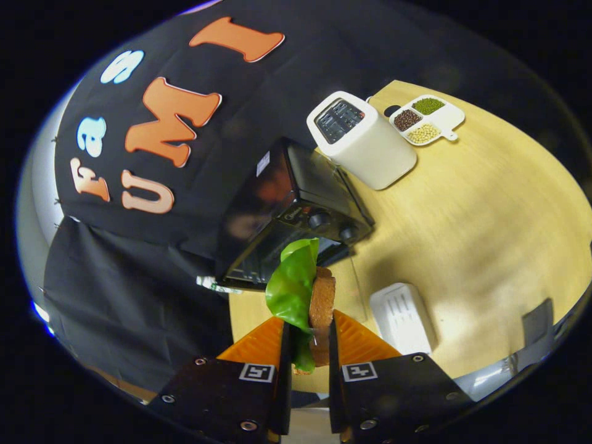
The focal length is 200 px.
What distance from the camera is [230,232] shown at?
0.43m

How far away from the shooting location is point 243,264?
0.48 meters

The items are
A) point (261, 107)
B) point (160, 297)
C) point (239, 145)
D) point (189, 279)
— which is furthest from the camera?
point (189, 279)

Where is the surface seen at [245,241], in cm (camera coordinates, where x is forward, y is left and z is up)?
(34.1, 8.8, -3.8)

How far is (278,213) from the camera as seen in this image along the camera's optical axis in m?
0.28

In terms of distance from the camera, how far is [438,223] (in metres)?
0.27

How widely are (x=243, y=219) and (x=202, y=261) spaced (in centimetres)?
91.3

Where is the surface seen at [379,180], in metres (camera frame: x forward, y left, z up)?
(0.349, -0.155, 0.090)

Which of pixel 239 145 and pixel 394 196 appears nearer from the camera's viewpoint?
pixel 394 196

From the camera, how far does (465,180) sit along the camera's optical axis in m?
0.25

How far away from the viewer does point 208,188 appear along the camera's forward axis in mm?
789

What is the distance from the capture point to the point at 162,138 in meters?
0.54

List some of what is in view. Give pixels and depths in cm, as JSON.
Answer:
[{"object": "table", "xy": [480, 228], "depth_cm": 21.0}]

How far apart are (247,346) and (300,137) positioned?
2.313 feet

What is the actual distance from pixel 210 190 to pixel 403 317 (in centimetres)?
83.3

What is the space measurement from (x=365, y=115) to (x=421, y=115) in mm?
207

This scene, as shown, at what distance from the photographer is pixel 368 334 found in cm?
9.2

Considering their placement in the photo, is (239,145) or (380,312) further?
(239,145)
